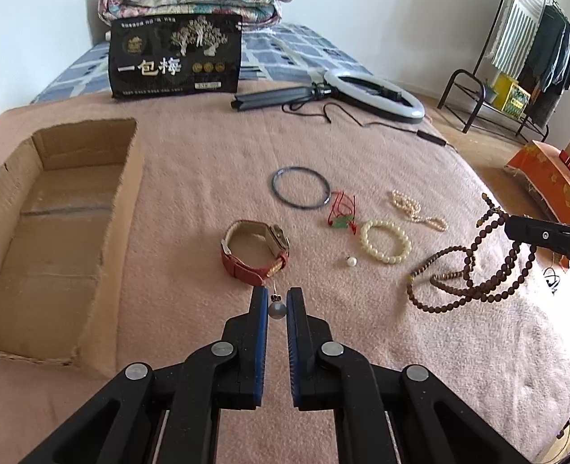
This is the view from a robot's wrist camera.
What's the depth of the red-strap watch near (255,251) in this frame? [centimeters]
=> 25.3
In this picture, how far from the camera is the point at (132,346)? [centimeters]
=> 17.5
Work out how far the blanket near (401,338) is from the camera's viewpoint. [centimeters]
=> 22.2
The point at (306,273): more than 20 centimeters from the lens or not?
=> yes
